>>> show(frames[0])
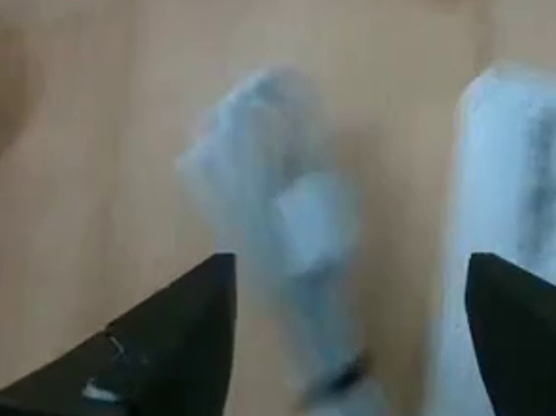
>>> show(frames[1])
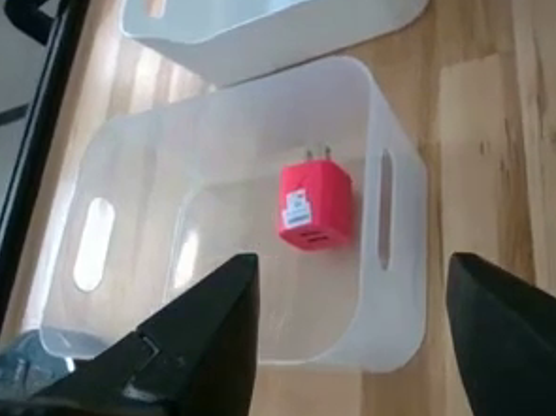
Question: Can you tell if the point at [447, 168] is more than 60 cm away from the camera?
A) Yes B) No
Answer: B) No

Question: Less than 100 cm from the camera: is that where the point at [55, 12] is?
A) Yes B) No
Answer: A) Yes

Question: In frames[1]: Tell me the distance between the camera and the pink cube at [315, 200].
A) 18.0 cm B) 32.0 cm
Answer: B) 32.0 cm

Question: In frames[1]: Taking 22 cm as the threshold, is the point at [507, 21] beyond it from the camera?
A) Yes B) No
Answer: A) Yes

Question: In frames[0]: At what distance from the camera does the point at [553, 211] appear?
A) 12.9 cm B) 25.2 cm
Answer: A) 12.9 cm

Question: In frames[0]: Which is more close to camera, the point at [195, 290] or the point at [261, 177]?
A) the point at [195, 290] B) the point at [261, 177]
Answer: A) the point at [195, 290]

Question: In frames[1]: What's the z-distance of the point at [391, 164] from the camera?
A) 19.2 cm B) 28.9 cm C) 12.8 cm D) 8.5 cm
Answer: B) 28.9 cm

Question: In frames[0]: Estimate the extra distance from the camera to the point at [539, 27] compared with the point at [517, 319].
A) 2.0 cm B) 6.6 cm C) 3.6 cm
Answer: B) 6.6 cm

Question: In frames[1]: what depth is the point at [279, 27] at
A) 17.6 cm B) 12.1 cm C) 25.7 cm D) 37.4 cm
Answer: D) 37.4 cm

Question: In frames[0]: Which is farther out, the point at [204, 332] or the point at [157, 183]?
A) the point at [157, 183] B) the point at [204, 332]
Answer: A) the point at [157, 183]

